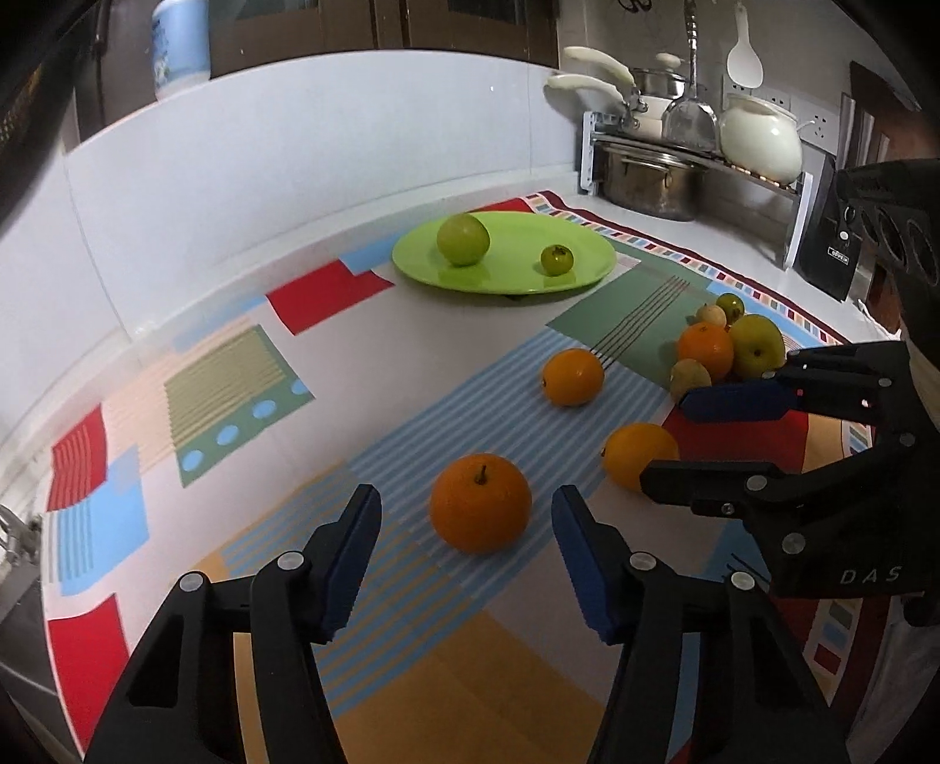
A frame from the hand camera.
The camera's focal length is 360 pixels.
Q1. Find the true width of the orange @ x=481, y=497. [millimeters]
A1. 39 mm

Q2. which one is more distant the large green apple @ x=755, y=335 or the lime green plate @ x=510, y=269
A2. the lime green plate

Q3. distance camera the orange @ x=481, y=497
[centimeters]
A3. 12.7 cm

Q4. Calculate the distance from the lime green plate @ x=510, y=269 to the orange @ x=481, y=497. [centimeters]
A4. 25.2 cm

